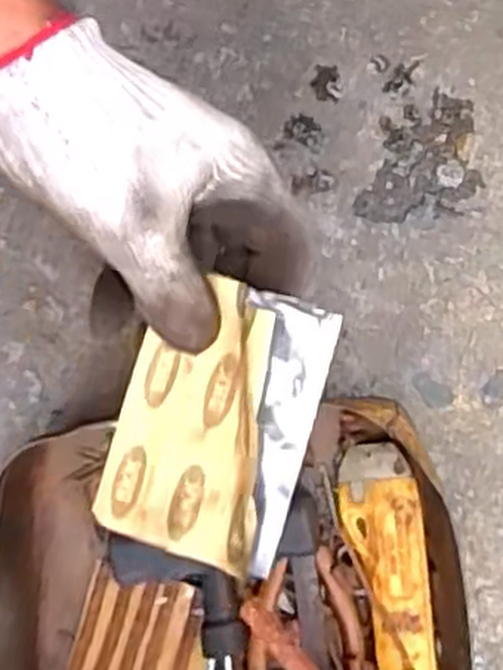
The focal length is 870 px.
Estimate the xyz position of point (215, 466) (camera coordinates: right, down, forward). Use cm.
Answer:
(-1.2, 4.6, 34.0)

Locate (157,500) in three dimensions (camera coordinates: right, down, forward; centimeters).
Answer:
(-3.3, 5.8, 34.5)

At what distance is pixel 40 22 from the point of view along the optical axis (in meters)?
0.274

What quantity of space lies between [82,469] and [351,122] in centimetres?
23.0

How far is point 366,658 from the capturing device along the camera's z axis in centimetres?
43.9

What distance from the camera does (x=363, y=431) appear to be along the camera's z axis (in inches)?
17.66

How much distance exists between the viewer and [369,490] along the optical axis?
0.436 meters

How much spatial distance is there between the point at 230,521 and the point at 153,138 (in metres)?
0.143

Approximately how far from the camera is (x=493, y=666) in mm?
456

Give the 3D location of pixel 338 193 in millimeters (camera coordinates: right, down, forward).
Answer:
(48, -79, 474)

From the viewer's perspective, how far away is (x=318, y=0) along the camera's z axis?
18.90 inches

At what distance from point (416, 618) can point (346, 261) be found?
17.5 cm

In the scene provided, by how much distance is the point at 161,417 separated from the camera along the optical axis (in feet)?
1.124

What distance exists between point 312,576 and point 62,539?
0.127 metres

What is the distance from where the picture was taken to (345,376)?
46.9 centimetres

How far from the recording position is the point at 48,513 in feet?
1.553

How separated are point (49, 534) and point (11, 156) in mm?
244
